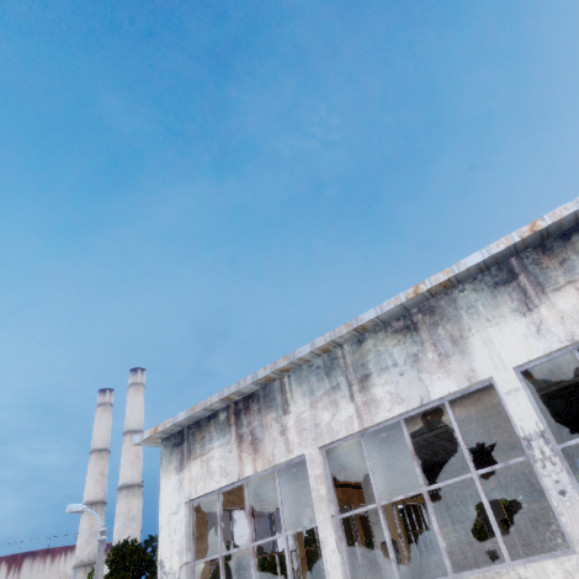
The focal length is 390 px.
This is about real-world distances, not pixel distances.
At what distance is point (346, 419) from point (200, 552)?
5.84m

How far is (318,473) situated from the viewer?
770cm

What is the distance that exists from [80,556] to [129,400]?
16.9 metres

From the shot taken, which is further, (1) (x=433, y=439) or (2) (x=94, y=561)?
(2) (x=94, y=561)

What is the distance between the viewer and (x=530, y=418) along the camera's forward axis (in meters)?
5.71

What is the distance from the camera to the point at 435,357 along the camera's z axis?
710 cm

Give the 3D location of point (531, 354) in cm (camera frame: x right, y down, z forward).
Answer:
(400, 109, 606)

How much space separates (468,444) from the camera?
20.1m

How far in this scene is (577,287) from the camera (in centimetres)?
602

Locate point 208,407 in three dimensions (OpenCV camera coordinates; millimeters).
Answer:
(-1980, 3013, 10041)

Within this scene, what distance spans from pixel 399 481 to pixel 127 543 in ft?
56.9

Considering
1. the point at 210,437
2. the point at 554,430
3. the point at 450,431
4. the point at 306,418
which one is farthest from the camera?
the point at 554,430

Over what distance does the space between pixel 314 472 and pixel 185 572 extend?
4.05 metres

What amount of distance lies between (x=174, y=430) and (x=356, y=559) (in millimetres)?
26268

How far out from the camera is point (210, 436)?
10.1 meters

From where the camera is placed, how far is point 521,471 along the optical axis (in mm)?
19898

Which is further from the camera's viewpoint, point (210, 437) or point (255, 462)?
point (210, 437)

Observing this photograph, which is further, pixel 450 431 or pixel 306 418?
pixel 450 431

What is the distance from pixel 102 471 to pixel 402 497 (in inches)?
2120

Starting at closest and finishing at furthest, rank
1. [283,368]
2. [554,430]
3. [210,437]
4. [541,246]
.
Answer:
[541,246] → [283,368] → [210,437] → [554,430]

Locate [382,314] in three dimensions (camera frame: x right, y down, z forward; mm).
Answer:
(1906, 547, 7800)

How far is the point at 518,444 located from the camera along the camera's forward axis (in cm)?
2053

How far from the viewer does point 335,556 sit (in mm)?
6813
